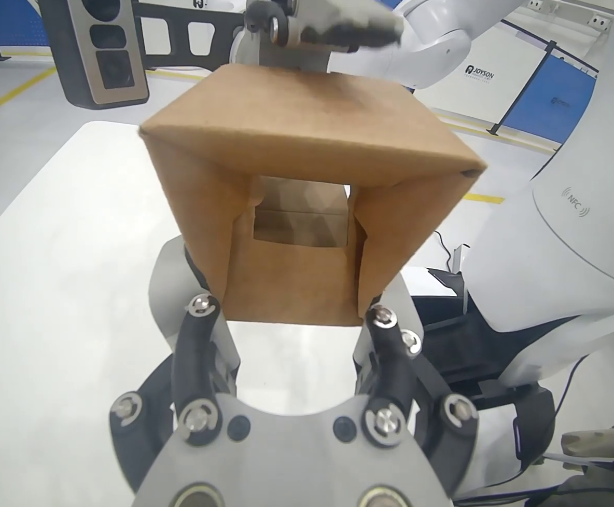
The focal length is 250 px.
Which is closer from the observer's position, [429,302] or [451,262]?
[429,302]

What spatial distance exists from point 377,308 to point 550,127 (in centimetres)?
510.9

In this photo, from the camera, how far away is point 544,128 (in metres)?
3.414

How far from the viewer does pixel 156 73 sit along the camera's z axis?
233.1 cm

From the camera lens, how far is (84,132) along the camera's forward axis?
0.491 metres

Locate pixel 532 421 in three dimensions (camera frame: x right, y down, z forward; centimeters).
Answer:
(54.3, 40.2, 56.6)

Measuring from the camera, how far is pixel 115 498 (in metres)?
0.183

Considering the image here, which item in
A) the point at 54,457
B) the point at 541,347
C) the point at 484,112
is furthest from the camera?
the point at 484,112

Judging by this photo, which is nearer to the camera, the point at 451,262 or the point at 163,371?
the point at 163,371

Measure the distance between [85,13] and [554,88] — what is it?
475.9 centimetres

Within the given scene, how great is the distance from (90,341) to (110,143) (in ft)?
1.448

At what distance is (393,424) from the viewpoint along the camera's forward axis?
0.188 feet

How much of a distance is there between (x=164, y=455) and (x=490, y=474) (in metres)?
0.756

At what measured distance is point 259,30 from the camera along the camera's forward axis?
0.104 metres

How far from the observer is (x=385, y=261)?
9.0 centimetres

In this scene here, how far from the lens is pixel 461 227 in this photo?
5.718 feet

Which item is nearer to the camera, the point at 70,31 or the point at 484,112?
the point at 70,31

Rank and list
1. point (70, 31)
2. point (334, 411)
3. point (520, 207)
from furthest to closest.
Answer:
1. point (520, 207)
2. point (70, 31)
3. point (334, 411)

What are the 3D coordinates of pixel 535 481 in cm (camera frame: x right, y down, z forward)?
(79.8, 78.9, 77.9)

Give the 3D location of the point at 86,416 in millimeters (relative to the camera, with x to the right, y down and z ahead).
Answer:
(-215, 160, 216)

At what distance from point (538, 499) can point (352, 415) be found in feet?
2.074

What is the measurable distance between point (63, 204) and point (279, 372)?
1.408 ft

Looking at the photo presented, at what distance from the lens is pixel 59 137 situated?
1378mm
